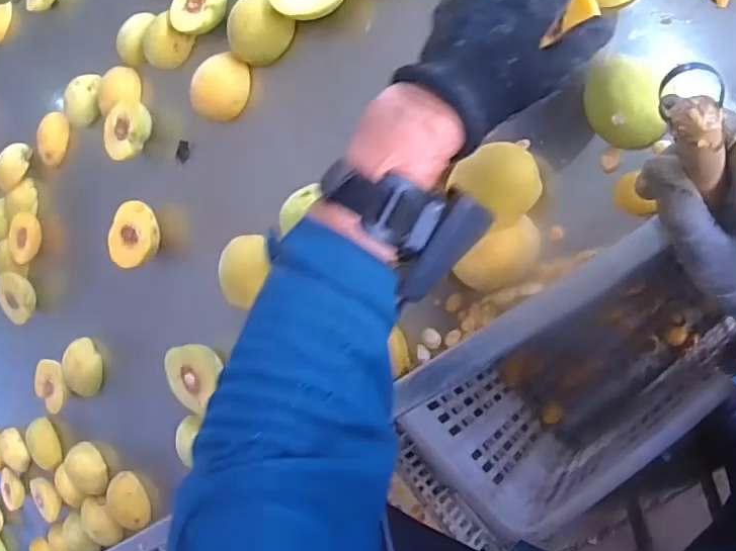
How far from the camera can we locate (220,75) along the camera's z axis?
546mm

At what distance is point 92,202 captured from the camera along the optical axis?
0.694m

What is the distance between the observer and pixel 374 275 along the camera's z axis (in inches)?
12.83

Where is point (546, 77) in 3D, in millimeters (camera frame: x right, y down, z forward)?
(98, -112, 328)

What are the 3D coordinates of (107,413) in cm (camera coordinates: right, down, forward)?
(-32.6, 16.8, 70.2)

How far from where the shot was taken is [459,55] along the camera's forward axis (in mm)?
316

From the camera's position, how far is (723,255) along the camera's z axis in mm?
275

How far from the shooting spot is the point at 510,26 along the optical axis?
1.008 ft

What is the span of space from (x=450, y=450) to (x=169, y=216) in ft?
1.207

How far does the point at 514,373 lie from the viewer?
83.7 cm

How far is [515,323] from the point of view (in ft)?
1.299

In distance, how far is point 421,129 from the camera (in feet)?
1.048

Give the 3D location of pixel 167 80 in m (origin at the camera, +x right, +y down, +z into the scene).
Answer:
(-0.225, -0.197, 0.625)
